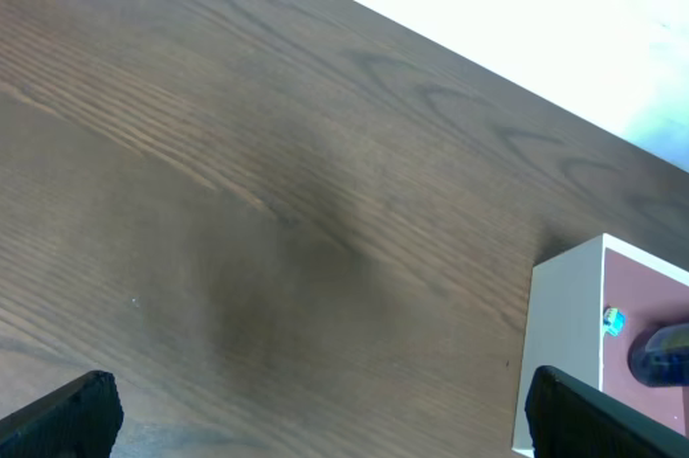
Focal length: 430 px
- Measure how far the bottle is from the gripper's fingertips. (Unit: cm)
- About 42.8 centimeters
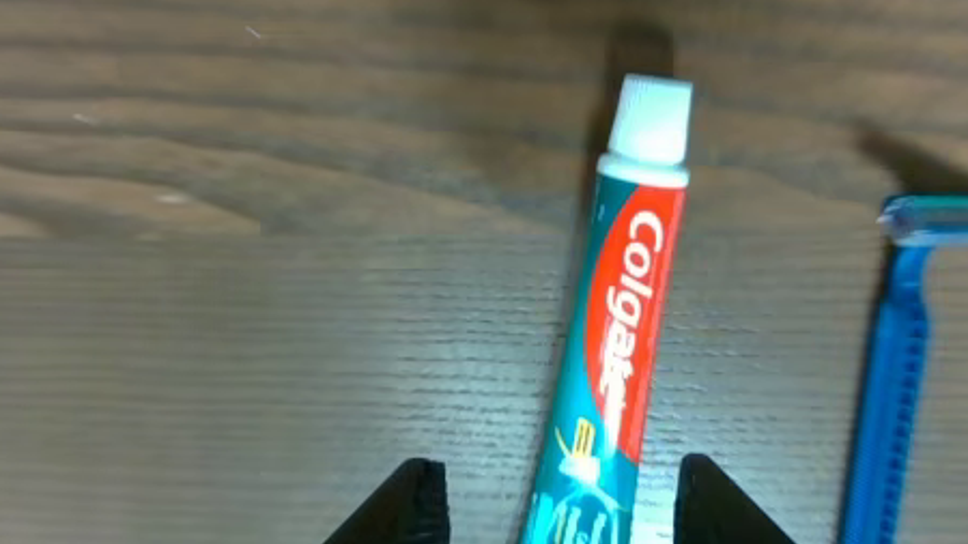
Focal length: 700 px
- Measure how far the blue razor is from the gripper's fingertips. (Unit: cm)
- About 12.3 centimeters
